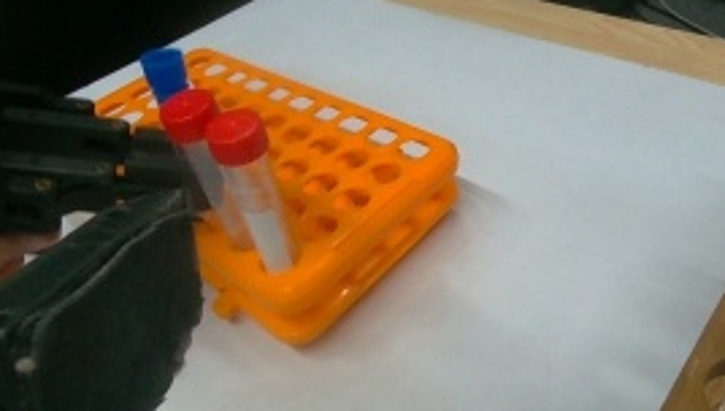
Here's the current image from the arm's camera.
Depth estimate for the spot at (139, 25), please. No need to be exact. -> About 1.14 metres
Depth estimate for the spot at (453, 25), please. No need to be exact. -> About 0.49 metres
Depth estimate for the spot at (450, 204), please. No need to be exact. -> About 0.31 metres
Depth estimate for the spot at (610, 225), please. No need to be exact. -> About 0.30 metres
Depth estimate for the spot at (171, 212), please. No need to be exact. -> About 0.08 metres
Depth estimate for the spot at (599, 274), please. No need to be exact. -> About 0.28 metres
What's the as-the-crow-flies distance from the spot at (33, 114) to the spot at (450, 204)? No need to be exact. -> About 0.20 metres
